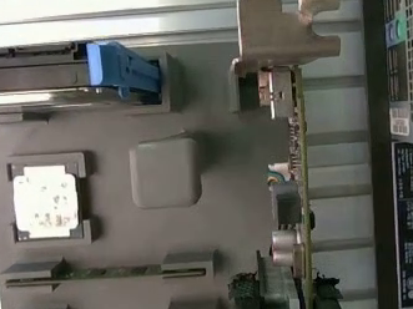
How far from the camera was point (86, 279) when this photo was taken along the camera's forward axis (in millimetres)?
342

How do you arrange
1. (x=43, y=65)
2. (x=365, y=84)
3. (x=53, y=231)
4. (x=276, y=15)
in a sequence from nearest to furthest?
(x=276, y=15) < (x=43, y=65) < (x=365, y=84) < (x=53, y=231)

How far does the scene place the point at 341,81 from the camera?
0.346m

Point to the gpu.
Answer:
(299,157)

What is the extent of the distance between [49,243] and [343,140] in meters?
0.221

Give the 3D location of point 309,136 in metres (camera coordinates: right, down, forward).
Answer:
(0.076, -0.013, 0.353)

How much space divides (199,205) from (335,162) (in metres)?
0.104

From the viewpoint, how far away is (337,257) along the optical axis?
35.8 centimetres

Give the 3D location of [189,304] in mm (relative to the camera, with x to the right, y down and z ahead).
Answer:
(-12, 108, 356)

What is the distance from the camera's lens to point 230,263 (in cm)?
35.9

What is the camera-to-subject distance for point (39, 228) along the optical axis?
0.353 meters

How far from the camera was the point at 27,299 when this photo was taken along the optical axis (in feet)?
1.210

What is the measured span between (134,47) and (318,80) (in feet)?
0.441

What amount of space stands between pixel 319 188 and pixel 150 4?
180 mm

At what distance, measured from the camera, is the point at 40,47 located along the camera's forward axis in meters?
0.206

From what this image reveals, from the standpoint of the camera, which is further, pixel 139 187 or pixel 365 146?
pixel 365 146

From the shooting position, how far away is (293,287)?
14.0cm

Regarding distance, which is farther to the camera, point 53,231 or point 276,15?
point 53,231
